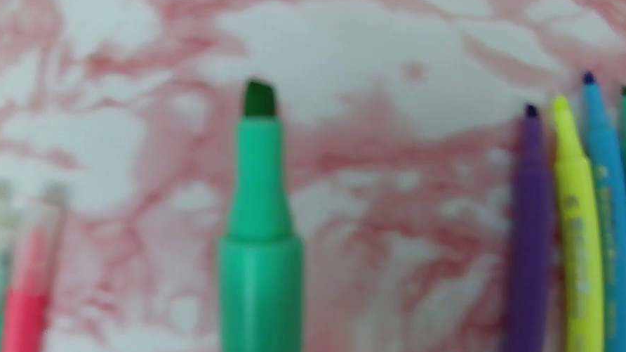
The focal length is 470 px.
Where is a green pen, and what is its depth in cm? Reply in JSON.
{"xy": [261, 249], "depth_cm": 7.2}
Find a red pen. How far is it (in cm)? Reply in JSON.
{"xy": [36, 241], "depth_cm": 17.1}
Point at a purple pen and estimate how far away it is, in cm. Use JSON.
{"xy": [533, 186], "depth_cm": 14.2}
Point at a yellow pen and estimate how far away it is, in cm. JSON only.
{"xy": [573, 166], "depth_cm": 13.9}
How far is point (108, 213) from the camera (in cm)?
17.3
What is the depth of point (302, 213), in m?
0.163
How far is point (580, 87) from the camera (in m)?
0.154
